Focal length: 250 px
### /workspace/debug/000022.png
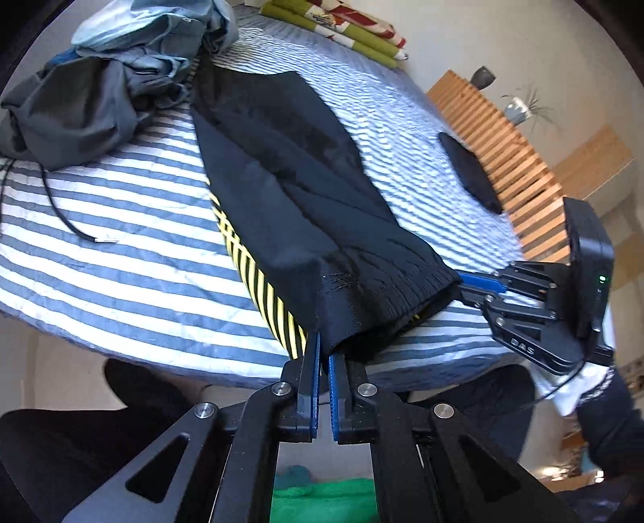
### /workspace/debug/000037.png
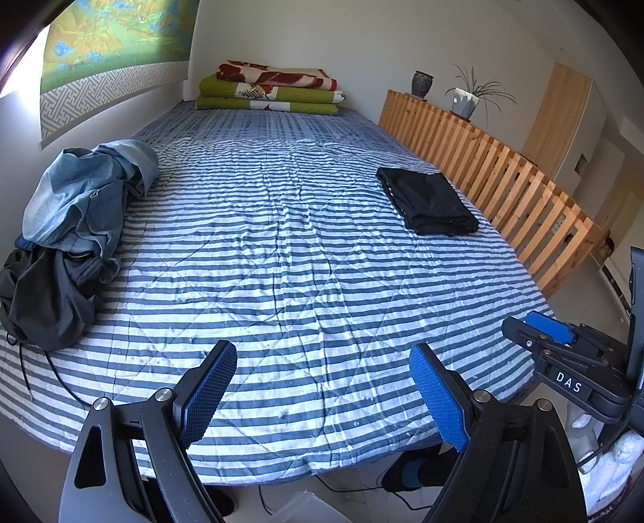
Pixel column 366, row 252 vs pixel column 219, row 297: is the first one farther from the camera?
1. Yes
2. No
1

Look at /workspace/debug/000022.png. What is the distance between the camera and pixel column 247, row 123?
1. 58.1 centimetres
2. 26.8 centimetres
2

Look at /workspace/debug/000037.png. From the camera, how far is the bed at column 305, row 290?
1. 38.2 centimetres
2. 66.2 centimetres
1

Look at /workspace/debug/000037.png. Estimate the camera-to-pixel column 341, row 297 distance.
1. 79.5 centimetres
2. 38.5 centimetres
2

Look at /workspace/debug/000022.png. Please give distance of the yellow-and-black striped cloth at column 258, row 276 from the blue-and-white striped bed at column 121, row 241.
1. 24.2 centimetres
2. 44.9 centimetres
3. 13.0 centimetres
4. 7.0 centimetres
3

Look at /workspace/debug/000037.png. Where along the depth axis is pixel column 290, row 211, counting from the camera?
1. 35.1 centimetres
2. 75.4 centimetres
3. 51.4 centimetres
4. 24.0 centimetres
3

